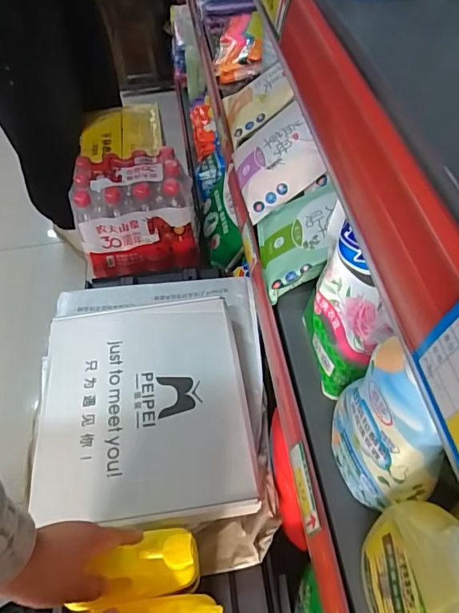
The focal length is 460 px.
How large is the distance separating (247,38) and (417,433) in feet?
2.882

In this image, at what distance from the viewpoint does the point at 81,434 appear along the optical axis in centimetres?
68.3

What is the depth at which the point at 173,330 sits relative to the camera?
0.801 metres

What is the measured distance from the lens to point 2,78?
1.067 m

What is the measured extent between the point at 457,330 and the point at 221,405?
59.5 centimetres

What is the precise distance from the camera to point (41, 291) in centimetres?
164.5

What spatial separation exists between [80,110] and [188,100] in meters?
0.566

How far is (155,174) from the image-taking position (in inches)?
37.70

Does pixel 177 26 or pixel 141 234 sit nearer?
pixel 141 234

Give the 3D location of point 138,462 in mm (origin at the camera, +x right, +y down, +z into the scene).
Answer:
(-130, 224, 659)

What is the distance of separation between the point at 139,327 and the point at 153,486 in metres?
0.277

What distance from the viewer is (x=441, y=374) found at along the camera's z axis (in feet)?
0.478

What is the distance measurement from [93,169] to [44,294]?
0.816 m

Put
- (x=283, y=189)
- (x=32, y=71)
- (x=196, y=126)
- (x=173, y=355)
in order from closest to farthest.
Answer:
(x=283, y=189), (x=173, y=355), (x=32, y=71), (x=196, y=126)

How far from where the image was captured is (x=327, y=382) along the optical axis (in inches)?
19.92

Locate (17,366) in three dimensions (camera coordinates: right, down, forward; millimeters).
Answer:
(-763, 214, 1649)

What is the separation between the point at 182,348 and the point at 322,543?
1.188 ft

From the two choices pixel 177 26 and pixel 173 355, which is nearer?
pixel 173 355

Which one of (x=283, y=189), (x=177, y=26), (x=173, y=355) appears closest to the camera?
(x=283, y=189)

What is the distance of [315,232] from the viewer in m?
0.587

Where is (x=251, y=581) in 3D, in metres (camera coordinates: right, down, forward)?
(0.032, 0.396, 0.661)

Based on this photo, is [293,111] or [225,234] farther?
[225,234]

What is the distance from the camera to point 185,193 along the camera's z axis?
98.6cm
